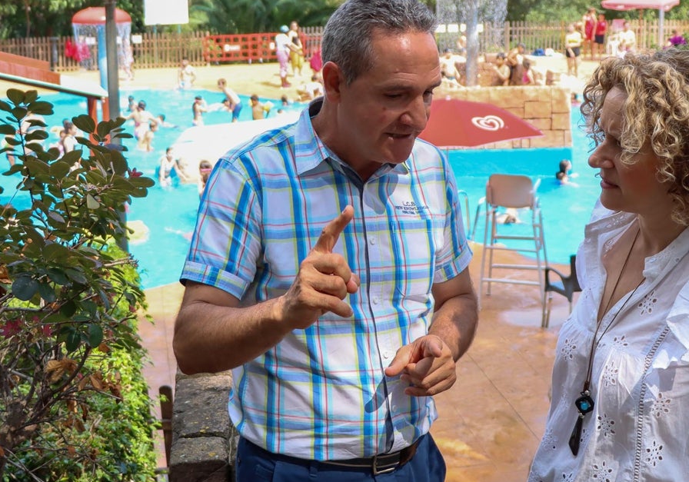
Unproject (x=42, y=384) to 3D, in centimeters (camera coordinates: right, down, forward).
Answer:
(-81, 39, 250)

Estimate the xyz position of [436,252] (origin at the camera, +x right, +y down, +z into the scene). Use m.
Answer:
(0.21, 0.03, 2.16)

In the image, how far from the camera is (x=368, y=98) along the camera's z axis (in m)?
1.87

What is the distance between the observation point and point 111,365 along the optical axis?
3.72 m

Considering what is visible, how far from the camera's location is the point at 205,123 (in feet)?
74.0

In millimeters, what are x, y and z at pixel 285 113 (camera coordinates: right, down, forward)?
(-1157, -2510, 18370)

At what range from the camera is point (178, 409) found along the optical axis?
3.20 metres

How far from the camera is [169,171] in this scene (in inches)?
664

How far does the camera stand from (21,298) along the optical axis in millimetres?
1730

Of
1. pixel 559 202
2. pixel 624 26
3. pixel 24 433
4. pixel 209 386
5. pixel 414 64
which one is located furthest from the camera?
pixel 624 26

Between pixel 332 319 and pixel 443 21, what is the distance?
27.4 meters

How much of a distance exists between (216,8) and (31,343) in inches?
1336

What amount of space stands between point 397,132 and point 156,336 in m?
6.09

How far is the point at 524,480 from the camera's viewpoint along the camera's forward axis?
4767mm

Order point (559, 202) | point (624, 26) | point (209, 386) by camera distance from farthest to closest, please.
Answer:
point (624, 26), point (559, 202), point (209, 386)

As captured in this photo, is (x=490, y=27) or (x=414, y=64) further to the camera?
(x=490, y=27)

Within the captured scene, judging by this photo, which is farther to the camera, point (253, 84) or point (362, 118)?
point (253, 84)

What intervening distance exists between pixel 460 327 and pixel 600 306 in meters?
0.32

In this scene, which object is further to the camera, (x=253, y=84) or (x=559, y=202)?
(x=253, y=84)

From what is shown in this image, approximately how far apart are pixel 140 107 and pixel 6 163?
3.03 metres

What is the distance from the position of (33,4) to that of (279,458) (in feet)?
112

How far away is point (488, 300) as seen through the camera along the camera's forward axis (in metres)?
8.19

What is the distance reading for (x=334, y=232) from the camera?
5.49ft
